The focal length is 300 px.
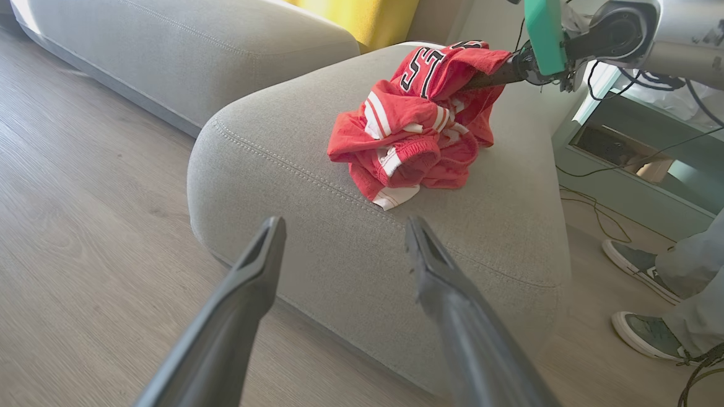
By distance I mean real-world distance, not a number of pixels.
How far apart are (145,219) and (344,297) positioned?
0.514 m

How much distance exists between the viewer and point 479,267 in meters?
0.339

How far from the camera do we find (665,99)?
3.449ft

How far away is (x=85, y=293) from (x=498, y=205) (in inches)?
26.65

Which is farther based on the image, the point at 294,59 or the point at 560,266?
the point at 294,59

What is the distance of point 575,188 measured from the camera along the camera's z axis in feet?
4.293

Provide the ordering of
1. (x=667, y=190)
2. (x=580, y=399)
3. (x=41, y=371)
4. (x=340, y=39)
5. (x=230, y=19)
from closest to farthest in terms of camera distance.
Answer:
(x=41, y=371) < (x=580, y=399) < (x=230, y=19) < (x=340, y=39) < (x=667, y=190)

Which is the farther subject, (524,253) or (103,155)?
(103,155)

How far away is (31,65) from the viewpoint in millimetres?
941

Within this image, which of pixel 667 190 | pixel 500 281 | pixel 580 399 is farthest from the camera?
pixel 667 190

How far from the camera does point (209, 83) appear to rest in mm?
676

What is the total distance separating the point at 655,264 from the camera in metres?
0.925

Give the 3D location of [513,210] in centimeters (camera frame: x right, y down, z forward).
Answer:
(18.9, 0.8, 38.3)

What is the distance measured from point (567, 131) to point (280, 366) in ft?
4.459

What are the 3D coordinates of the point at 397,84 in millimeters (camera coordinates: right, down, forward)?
(44, -151, 381)

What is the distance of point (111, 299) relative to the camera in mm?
509

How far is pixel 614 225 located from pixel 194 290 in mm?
1446

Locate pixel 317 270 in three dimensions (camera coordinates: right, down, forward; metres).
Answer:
(-0.059, 0.088, 0.403)

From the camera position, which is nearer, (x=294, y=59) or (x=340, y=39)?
(x=294, y=59)

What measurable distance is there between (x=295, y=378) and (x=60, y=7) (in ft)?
3.922

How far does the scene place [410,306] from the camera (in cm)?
36.6

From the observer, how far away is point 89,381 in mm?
421

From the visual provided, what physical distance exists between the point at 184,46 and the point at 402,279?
71.0cm
